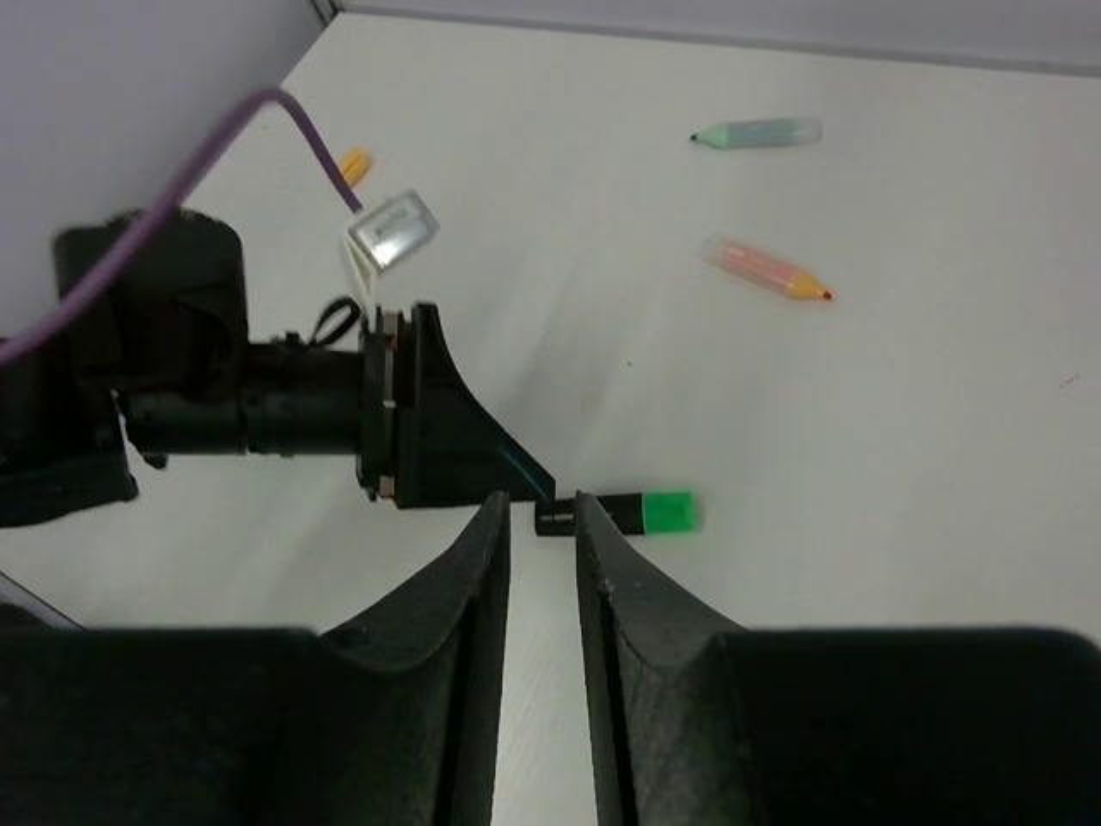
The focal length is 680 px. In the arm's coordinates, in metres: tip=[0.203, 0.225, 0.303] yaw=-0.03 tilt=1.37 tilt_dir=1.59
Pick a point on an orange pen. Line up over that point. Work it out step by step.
Orange pen: pixel (731, 257)
Where the gripper would land: (661, 682)
Gap right in the picture: about 0.082 m
Gap up in the picture: about 0.300 m
Picture right, in the arm's axes = (cos(yaw), sin(yaw)) = (cos(-0.03), sin(-0.03)) = (1.000, -0.030)
Picture up, in the arm's axes = (-sin(yaw), cos(yaw)) = (0.030, 1.000)
Move = gap right * picture right + gap up * picture up = 0.082 * (1.000, -0.030) + 0.300 * (0.030, 1.000) = (0.091, 0.298) m
Target = tip + move = (0.203, 0.225) + (0.091, 0.298) = (0.294, 0.523) m
Distance to move = sqrt(0.091^2 + 0.298^2) = 0.312 m
Lined up to begin with (within 0.02 m)? 0.312 >= 0.02, so no
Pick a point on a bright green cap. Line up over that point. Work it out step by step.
Bright green cap: pixel (666, 511)
Where the gripper would land: (661, 682)
Gap right in the picture: about 0.014 m
Gap up in the picture: about 0.100 m
Picture right, in the arm's axes = (cos(yaw), sin(yaw)) = (cos(-0.03), sin(-0.03)) = (1.000, -0.030)
Picture up, in the arm's axes = (-sin(yaw), cos(yaw)) = (0.030, 1.000)
Move = gap right * picture right + gap up * picture up = 0.014 * (1.000, -0.030) + 0.100 * (0.030, 1.000) = (0.017, 0.100) m
Target = tip + move = (0.203, 0.225) + (0.017, 0.100) = (0.220, 0.325) m
Distance to move = sqrt(0.017^2 + 0.100^2) = 0.101 m
Lined up to begin with (within 0.02 m)? 0.101 >= 0.02, so no
